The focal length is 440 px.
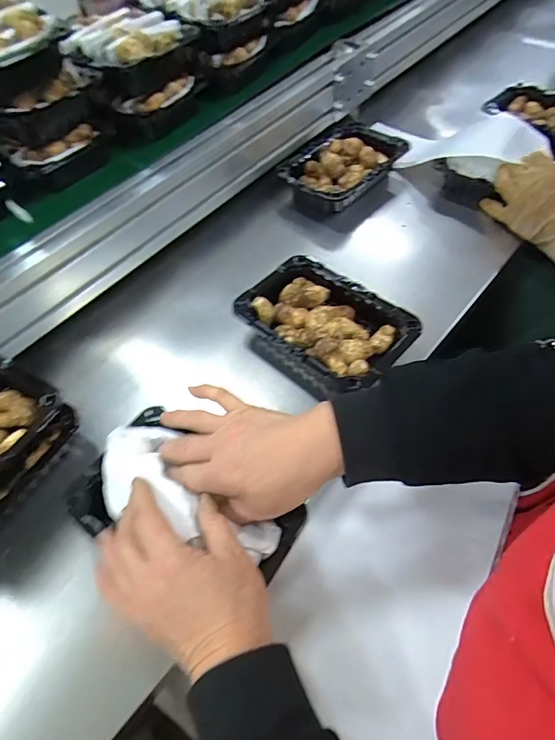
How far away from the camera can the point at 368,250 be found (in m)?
0.597

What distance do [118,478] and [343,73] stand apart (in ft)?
2.219

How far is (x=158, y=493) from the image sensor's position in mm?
342

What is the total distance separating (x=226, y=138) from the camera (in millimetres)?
587

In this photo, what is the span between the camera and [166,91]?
546mm

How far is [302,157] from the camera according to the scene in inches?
26.80

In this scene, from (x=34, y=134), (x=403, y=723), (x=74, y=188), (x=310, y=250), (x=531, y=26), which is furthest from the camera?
(x=531, y=26)

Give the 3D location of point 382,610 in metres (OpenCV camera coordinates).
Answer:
(0.087, 0.201, 0.369)

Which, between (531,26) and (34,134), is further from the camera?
(531,26)

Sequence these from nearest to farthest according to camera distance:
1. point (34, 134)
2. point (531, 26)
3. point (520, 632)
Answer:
point (520, 632) → point (34, 134) → point (531, 26)

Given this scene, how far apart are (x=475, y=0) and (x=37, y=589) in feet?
4.284

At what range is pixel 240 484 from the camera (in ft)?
1.118

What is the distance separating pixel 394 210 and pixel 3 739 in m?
0.719

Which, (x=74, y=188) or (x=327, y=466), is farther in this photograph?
(x=74, y=188)

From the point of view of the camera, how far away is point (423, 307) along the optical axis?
547 millimetres

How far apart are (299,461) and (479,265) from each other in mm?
413

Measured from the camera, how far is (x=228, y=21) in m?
0.551

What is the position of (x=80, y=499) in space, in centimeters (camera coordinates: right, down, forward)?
(-16.9, 11.1, 37.8)

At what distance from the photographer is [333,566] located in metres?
0.411

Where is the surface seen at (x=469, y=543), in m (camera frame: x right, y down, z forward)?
(0.167, 0.151, 0.383)

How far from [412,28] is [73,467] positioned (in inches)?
36.20

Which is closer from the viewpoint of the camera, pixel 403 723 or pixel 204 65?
pixel 403 723

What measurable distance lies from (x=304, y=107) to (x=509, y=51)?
734 mm
